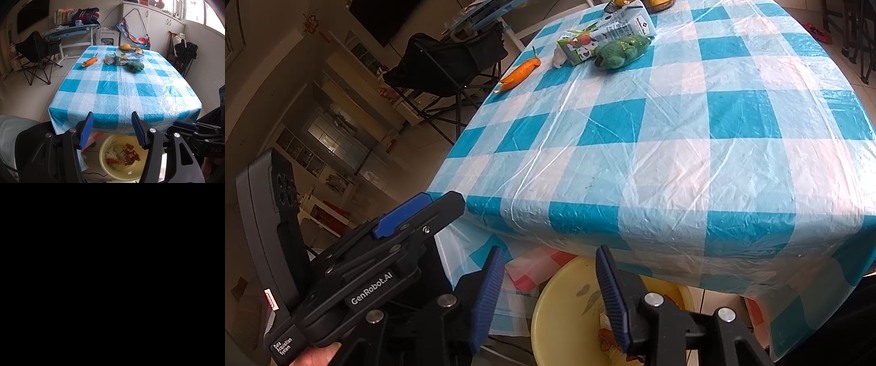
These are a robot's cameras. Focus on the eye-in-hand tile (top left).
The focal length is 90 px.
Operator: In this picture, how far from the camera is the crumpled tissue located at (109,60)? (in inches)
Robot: 12.8
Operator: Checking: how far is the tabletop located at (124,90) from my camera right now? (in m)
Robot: 0.230
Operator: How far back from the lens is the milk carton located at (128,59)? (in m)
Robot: 0.314
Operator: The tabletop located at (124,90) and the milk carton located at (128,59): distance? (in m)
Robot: 0.147
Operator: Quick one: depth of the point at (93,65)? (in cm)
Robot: 32.4
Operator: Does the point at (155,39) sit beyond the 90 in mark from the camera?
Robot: nope
